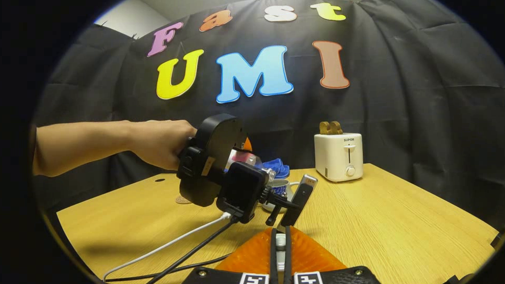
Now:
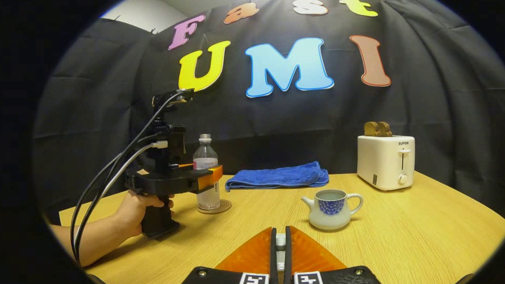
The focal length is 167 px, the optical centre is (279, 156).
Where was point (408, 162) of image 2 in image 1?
[355, 156]
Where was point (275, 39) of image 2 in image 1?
[244, 48]
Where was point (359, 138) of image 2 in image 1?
[315, 137]
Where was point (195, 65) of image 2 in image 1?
[171, 72]
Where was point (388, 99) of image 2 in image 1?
[347, 100]
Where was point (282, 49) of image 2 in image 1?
[248, 58]
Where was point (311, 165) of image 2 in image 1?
[274, 162]
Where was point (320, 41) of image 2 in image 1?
[284, 49]
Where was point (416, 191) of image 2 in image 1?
[366, 182]
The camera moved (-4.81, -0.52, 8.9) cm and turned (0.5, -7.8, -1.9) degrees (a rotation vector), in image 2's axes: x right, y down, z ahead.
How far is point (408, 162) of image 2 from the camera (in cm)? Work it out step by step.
Same point in image 1: (355, 156)
Lens distortion: too large to triangulate
Depth by eye ≈ 35.2 cm
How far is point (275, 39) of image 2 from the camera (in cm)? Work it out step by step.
Same point in image 1: (244, 48)
Lens distortion: too large to triangulate
Depth by eye ≈ 58.7 cm
